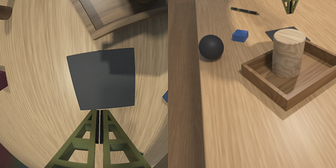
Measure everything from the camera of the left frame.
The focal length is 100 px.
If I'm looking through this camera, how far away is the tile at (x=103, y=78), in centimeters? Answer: 13.4 centimeters
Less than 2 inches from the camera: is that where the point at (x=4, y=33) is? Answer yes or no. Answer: no
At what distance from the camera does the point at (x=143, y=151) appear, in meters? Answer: 0.202 meters
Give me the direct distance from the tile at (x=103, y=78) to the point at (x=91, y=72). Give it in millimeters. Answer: 19 millimeters
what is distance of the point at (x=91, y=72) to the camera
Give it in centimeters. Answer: 13.4 centimeters
